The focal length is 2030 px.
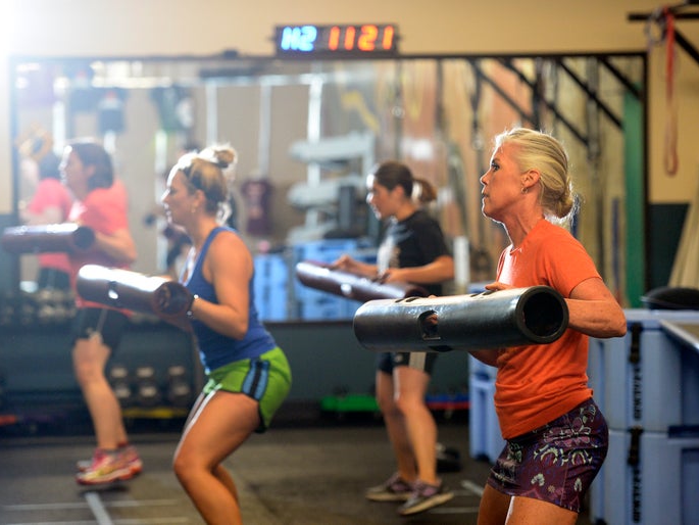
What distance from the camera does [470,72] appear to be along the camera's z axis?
1785cm

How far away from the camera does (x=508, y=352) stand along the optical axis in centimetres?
444

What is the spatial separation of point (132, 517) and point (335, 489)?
4.57 ft

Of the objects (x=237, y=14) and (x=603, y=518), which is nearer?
(x=603, y=518)

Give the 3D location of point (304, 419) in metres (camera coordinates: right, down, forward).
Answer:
(-0.30, 1.04, 13.52)

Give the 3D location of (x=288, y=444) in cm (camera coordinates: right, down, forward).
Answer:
(-35, 105, 1178)

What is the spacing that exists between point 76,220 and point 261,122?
8.49 metres

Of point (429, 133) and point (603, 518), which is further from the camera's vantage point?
point (429, 133)

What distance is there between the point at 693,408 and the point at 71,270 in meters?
3.37

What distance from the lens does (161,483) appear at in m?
9.59

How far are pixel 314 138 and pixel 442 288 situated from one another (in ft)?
30.4

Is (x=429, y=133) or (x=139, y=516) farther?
(x=429, y=133)

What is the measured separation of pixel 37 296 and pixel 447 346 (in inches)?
348

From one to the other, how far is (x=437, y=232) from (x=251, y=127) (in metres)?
9.75

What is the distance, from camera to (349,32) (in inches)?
492

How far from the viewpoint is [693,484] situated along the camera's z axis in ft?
23.5

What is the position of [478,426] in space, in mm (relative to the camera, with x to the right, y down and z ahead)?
(678, 864, 10733)

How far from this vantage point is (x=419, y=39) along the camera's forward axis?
42.2ft

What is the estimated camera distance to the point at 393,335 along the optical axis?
432cm

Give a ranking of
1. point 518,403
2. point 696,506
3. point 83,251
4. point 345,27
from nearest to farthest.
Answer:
point 518,403 → point 696,506 → point 83,251 → point 345,27

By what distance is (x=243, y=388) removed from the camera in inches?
229

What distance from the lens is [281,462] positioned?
10740 mm

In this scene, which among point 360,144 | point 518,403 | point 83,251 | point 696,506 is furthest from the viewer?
point 360,144
